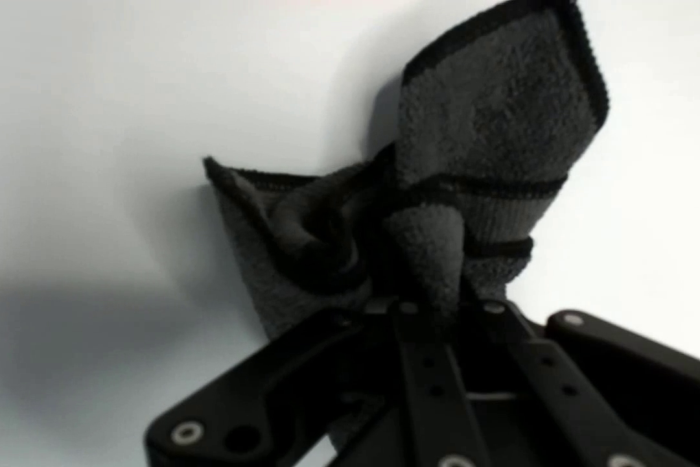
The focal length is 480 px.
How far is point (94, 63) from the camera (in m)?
0.153
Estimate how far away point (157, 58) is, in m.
0.156
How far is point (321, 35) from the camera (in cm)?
16.4
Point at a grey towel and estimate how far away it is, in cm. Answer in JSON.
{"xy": [407, 226], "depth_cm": 14.2}
